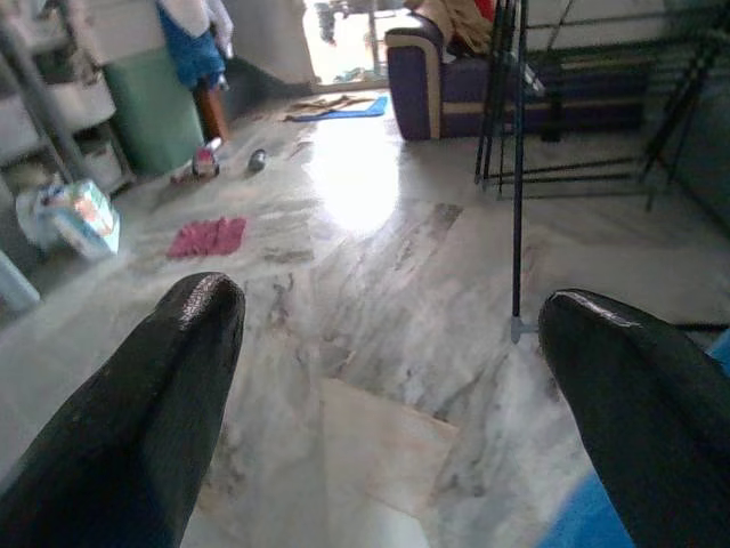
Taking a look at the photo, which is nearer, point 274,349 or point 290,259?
point 274,349

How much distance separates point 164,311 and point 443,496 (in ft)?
2.699

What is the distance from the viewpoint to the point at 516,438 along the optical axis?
0.862m

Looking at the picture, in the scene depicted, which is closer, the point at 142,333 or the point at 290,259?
the point at 142,333

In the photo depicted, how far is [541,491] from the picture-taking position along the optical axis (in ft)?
2.567

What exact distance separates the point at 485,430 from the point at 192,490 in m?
0.887

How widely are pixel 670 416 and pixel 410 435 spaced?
87.9 centimetres

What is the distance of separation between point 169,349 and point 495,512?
831mm

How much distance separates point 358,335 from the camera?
112.5cm

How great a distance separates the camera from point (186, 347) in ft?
0.229

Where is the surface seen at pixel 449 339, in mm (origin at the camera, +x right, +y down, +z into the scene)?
(190, 155, 1079)

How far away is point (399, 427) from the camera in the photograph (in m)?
0.907

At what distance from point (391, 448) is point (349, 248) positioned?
69.4cm

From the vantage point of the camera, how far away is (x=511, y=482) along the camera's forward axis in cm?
80.0

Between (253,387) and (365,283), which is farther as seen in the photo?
(365,283)

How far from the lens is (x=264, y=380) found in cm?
103.9

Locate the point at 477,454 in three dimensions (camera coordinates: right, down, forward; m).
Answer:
(0.200, 0.333, 0.846)

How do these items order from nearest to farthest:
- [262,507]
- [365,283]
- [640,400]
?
1. [640,400]
2. [262,507]
3. [365,283]

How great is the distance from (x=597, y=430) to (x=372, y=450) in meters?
0.852

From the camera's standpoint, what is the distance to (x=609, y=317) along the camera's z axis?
8.1cm

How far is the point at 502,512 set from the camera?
76.2cm

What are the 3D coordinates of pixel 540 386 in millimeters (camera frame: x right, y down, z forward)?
(353, 233, 949)

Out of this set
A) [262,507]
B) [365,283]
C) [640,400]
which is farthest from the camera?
[365,283]
